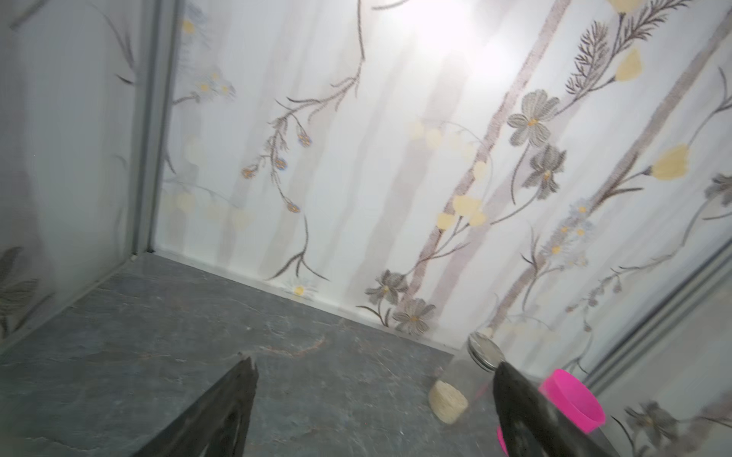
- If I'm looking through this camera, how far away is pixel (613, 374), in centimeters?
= 71.9
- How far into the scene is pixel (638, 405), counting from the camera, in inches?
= 26.1
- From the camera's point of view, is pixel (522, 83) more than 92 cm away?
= no
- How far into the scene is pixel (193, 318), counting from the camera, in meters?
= 0.416
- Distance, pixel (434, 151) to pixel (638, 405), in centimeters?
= 82.7
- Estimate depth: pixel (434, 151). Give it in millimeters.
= 493
